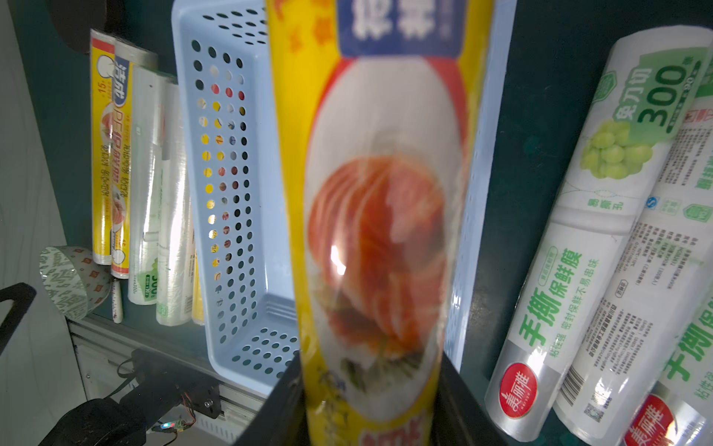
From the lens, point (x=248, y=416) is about 0.40 m away.
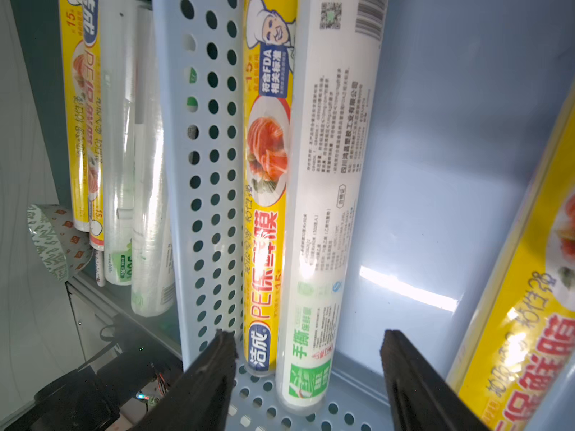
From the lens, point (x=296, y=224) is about 0.15 m away.
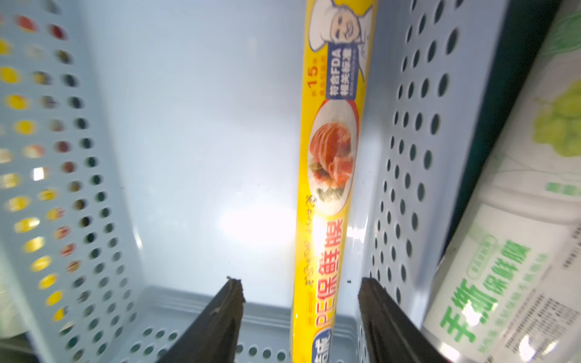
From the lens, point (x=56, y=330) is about 0.15 m away.
